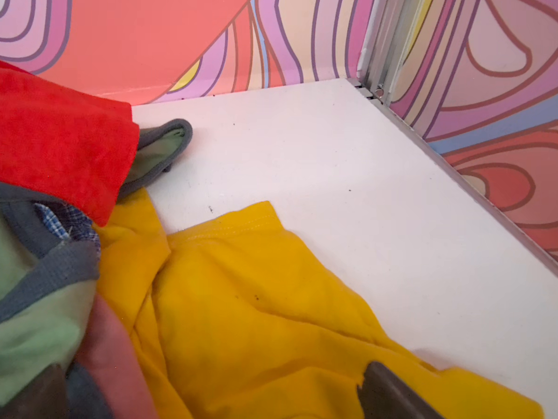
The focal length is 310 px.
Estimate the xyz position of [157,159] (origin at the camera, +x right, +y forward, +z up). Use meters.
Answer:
(-0.106, 0.255, 0.040)

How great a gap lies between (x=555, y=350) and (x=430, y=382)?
89mm

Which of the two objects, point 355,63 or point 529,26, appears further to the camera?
point 355,63

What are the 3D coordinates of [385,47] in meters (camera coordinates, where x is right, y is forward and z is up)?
(0.126, 0.430, 0.192)

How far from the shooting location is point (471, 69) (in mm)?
356

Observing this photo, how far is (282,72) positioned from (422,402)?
1.342 ft

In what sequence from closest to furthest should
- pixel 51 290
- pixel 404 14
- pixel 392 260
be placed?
pixel 51 290
pixel 392 260
pixel 404 14

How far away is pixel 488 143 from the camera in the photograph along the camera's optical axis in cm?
35.4

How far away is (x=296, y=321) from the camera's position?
162 millimetres

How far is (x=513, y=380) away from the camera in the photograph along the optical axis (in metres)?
0.192

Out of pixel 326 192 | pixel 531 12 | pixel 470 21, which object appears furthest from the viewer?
pixel 470 21

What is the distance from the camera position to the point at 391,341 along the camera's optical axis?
17.8cm

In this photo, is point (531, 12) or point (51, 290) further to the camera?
point (531, 12)

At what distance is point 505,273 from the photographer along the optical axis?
0.238 metres

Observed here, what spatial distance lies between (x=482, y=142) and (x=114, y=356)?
37.6cm

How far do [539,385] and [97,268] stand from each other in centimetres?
22.2

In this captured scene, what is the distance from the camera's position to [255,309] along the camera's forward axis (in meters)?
0.164

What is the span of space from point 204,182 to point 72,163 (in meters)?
0.126

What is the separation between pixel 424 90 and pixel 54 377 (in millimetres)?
445

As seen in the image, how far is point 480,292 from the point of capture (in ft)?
0.740

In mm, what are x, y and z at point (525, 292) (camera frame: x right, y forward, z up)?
(143, 230, -46)

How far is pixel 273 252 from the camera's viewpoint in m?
0.207

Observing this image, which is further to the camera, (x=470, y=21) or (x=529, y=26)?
(x=470, y=21)
